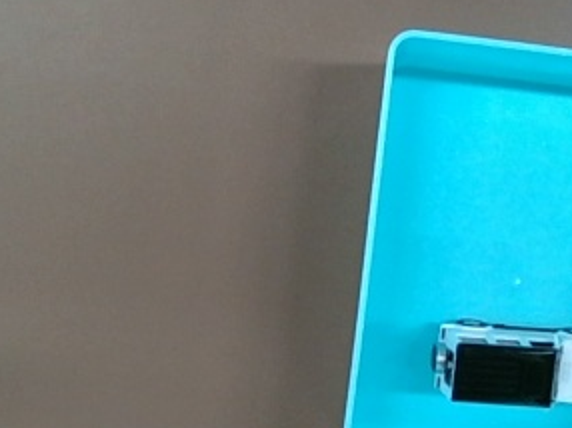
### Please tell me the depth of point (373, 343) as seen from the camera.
57.5 cm

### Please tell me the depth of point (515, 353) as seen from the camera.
51.8 cm

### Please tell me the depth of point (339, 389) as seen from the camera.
58.1 cm

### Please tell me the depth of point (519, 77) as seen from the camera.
53.6 cm

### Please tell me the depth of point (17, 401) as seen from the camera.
59.2 cm

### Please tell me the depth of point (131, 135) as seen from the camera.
57.0 cm

